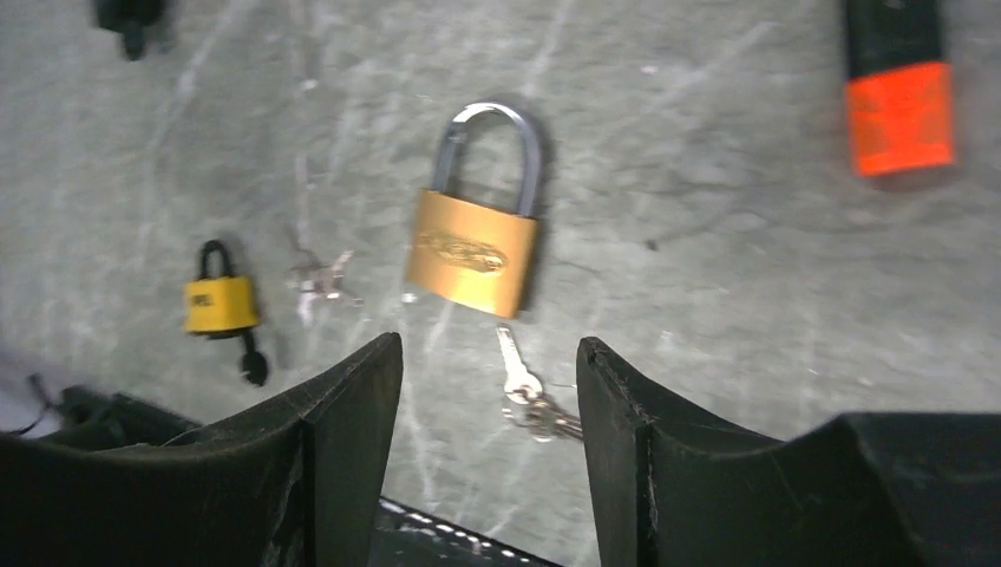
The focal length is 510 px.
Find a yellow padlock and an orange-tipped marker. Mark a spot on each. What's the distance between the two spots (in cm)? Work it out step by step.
Yellow padlock: pixel (473, 241), depth ≈ 25.0 cm
Orange-tipped marker: pixel (898, 93), depth ≈ 16.7 cm
Gap in the image plane ≈ 15.2 cm
Depth gap = 25.0 - 16.7 = 8.3 cm
Distance = √(gap in the image plane² + depth gap²) = √(15.2² + 8.3²) = 17.3 cm
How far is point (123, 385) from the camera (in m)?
0.46
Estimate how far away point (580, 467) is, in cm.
26.0
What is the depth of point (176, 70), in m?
0.36
